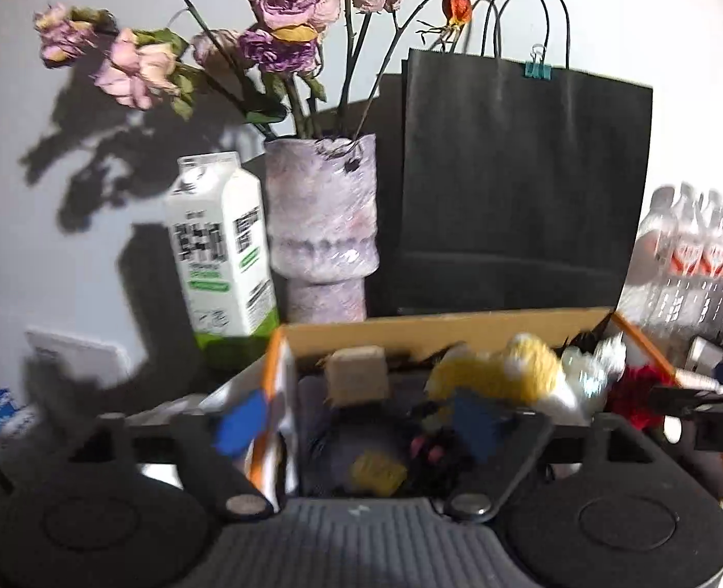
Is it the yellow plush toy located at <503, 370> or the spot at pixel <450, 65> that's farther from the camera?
the spot at pixel <450, 65>

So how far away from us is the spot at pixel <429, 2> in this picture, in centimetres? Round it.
around 34 centimeters

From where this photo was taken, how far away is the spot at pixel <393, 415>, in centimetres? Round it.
around 27 centimeters

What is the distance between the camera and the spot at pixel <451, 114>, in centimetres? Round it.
around 32 centimeters

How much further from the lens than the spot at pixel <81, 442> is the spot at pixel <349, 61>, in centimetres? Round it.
around 21 centimeters

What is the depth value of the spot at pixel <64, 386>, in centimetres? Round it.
around 81 centimeters

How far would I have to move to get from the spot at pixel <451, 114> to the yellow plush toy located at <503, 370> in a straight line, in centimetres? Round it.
around 23 centimeters

